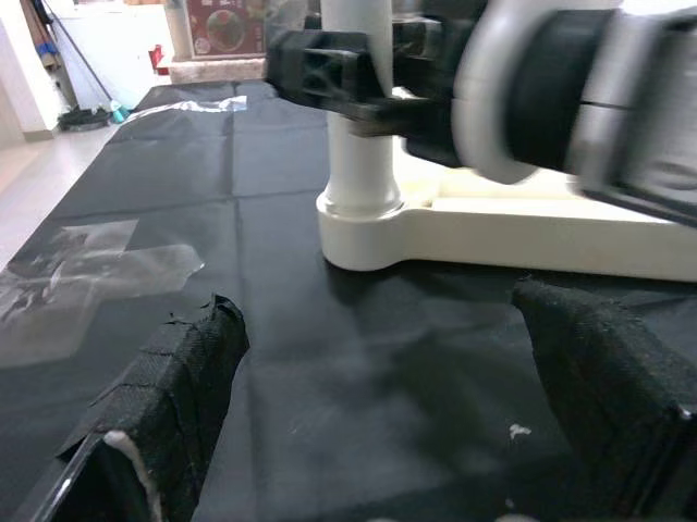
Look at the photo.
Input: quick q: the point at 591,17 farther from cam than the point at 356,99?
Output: No
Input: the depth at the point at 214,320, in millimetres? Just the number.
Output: 88
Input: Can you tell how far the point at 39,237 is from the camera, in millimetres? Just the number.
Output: 335
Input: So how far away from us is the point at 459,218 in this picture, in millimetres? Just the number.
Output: 264
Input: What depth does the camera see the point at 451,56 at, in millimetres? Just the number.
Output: 144
